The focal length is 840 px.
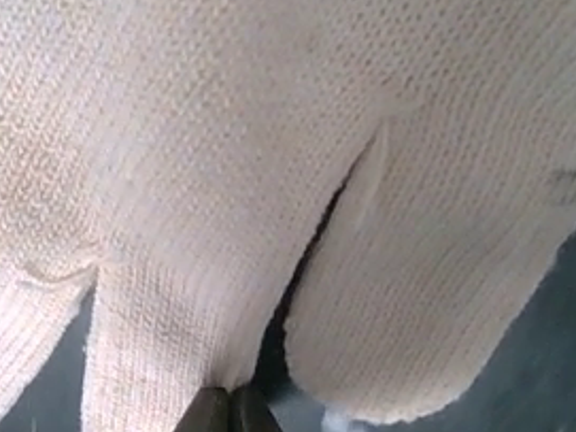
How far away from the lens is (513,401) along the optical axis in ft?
0.460

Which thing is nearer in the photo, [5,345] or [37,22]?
[37,22]

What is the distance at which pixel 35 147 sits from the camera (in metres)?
0.119

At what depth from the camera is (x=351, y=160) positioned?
0.114 metres

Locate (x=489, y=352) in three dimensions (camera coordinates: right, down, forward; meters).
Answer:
(0.031, 0.021, 0.129)

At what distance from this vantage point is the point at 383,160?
0.372 ft

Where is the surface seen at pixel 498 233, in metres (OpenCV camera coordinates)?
(0.029, 0.003, 0.117)

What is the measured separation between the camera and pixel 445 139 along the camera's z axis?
110 mm

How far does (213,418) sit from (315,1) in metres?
0.059

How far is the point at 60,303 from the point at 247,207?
0.039 m

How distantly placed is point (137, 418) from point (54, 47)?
6.7cm

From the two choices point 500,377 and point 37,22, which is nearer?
point 37,22

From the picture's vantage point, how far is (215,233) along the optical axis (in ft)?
0.396

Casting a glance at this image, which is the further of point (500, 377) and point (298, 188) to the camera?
point (500, 377)

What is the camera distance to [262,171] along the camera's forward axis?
0.376 ft

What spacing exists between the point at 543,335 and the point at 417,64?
5.1 centimetres

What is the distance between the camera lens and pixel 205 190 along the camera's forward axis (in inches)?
4.60

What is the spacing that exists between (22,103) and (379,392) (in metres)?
0.070

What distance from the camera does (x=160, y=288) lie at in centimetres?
12.8

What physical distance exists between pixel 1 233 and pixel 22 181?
0.010 metres

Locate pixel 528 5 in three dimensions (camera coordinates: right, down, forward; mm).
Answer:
(28, -24, 101)
